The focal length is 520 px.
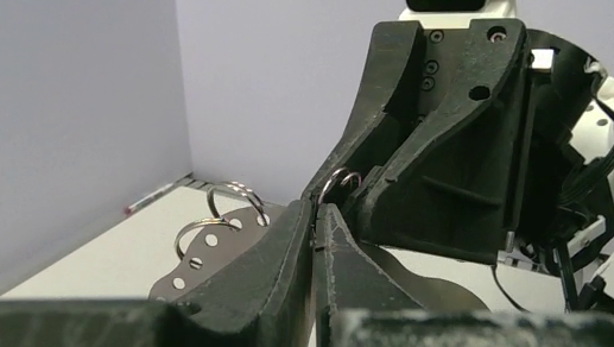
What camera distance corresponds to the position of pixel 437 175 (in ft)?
0.577

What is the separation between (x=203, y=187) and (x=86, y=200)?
23.0cm

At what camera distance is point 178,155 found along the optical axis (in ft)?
3.477

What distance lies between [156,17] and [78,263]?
439 mm

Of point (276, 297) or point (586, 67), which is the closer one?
point (276, 297)

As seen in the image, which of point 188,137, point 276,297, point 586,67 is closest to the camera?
point 276,297

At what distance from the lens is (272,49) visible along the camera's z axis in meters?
0.901

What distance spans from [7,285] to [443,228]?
768mm

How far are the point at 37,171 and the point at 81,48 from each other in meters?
0.198

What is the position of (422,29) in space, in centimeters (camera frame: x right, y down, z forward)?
(5.2, -6.5, 22.6)

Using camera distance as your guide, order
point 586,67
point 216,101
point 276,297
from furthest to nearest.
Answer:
point 216,101 → point 586,67 → point 276,297

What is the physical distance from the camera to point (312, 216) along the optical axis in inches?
5.65

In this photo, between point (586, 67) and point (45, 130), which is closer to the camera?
point (586, 67)

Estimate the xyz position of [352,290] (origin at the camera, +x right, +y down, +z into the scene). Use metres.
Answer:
(0.007, 0.019, 0.084)

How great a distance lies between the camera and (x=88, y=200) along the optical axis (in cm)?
88.4

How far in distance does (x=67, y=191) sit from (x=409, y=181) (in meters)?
0.796

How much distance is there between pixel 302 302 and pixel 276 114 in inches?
33.53

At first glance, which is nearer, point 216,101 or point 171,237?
point 171,237

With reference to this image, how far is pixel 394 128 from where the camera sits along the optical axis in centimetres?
20.0

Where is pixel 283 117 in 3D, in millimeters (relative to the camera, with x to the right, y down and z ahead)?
(-42, -103, 942)

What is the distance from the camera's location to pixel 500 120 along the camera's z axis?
20.0 cm

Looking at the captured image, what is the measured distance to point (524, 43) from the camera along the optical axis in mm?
205

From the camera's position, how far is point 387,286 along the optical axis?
0.086m
